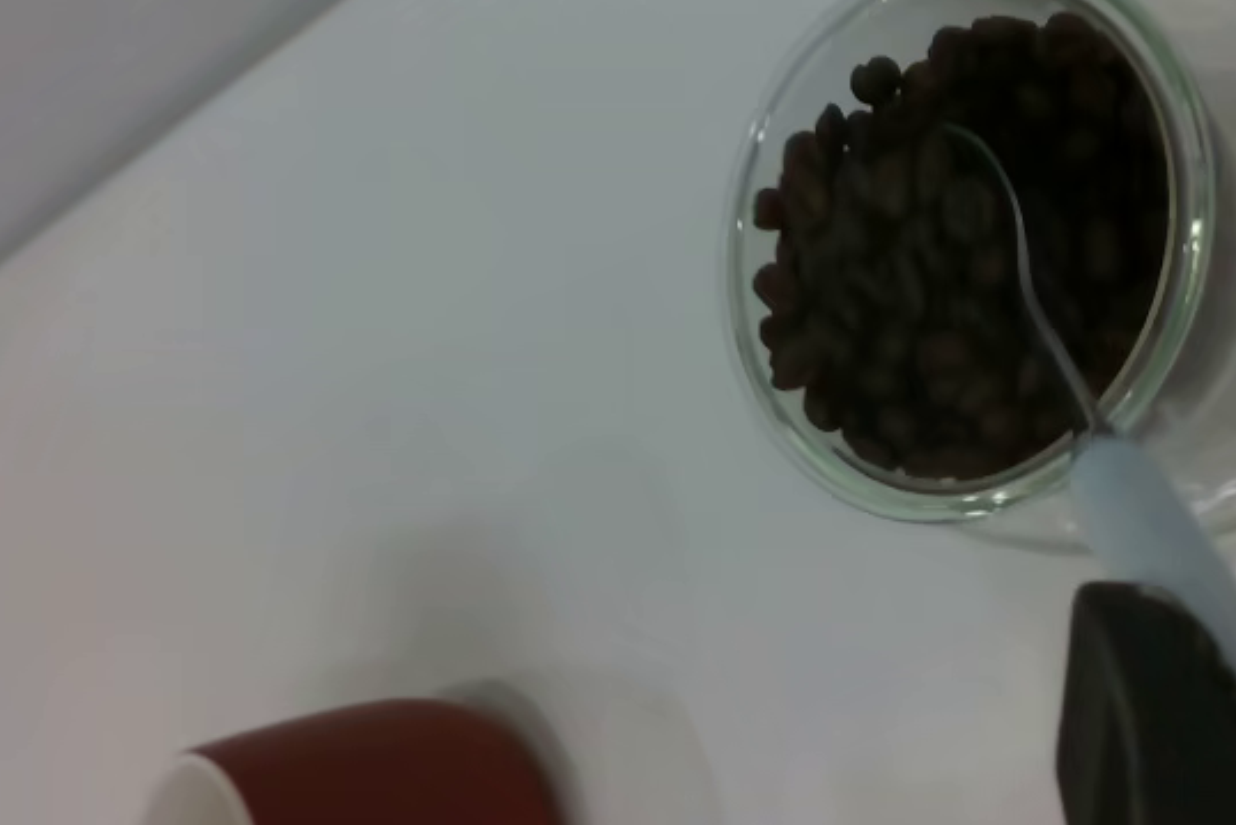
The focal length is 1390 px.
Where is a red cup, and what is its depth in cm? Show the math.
Location: (405, 768)
Edges: (171, 770), (541, 770)
Apparent size = 541 − 171 = 370 px
Actual size ≈ 9.3 cm
Depth = focal length × actual size ÷ apparent size = 1390 × 9.3 ÷ 370 = 34.9 cm
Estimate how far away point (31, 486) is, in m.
0.641
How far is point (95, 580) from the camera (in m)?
0.583
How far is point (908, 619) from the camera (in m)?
0.303
